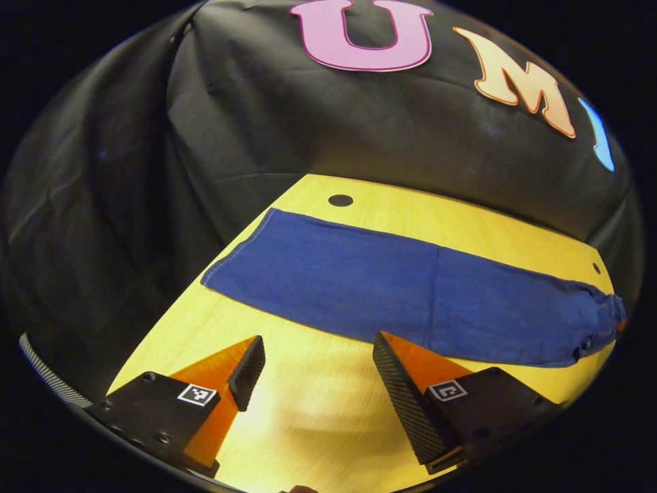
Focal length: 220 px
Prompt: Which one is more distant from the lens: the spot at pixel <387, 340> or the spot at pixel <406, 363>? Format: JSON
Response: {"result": "spot at pixel <387, 340>"}

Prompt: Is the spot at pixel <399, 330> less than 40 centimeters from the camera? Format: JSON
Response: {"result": true}

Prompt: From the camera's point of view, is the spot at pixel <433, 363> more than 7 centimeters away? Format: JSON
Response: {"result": true}

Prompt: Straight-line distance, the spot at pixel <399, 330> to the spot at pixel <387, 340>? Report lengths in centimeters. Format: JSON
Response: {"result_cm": 11.5}

